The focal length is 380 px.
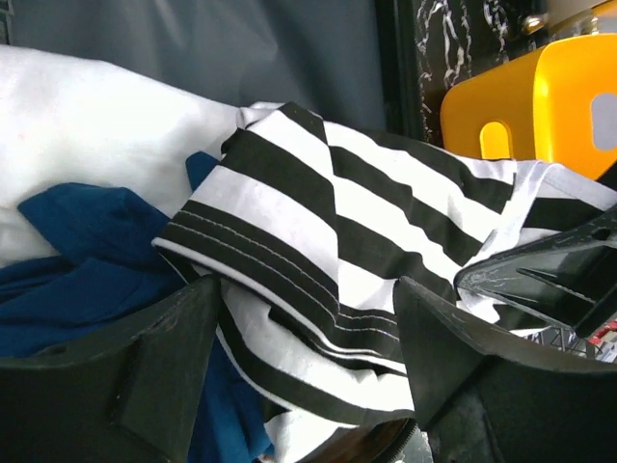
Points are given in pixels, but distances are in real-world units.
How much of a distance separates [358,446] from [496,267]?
0.490 ft

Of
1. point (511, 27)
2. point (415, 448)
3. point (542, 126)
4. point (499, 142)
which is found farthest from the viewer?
point (542, 126)

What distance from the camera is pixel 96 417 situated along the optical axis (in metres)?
0.065

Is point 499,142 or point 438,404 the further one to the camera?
point 499,142

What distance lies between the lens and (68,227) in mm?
143

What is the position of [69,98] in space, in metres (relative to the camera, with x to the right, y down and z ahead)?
(-0.102, -0.058, 0.159)

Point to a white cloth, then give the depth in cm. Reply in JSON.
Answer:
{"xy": [87, 125], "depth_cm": 16.0}

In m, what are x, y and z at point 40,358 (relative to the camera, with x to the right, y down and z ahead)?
(-0.048, 0.022, 0.066)

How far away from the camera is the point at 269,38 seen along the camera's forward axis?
0.926ft

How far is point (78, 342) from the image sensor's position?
0.080 m

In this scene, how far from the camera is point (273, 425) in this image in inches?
5.70

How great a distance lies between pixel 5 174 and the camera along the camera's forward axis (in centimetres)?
14.2

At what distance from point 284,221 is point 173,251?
0.143ft

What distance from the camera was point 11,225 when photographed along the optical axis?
14.6 cm

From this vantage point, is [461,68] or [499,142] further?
[461,68]

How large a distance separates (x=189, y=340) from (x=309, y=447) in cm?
7.2

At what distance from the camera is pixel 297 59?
0.276 m

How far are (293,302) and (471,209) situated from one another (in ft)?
0.430
